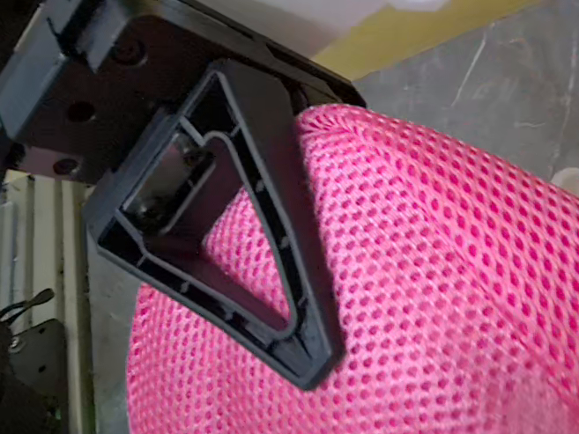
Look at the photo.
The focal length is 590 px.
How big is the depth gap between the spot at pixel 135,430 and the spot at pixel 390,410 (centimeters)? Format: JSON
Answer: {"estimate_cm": 6.4}
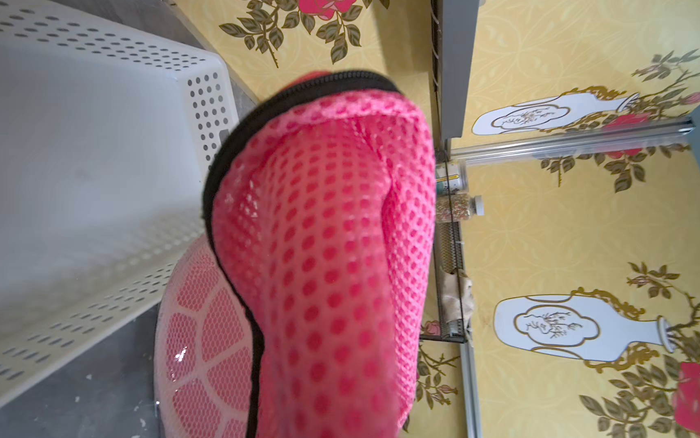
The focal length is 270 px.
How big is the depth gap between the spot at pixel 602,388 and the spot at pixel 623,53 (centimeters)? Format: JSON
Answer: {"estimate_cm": 11.0}
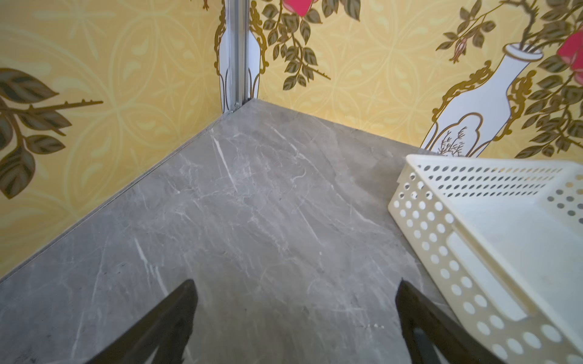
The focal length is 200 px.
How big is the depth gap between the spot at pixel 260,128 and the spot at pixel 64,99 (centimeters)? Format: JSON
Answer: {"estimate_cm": 20.8}
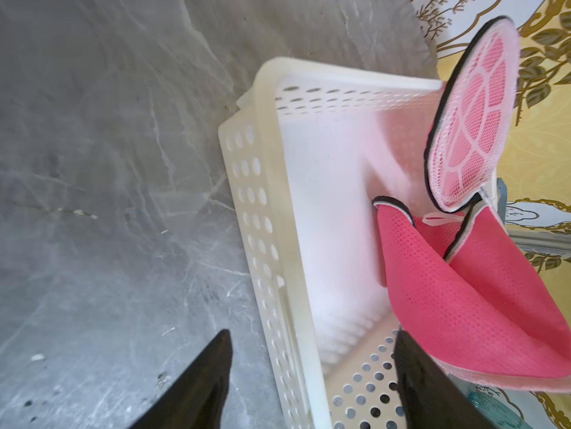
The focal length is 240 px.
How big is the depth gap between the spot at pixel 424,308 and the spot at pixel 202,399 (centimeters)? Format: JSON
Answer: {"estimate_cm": 12.2}
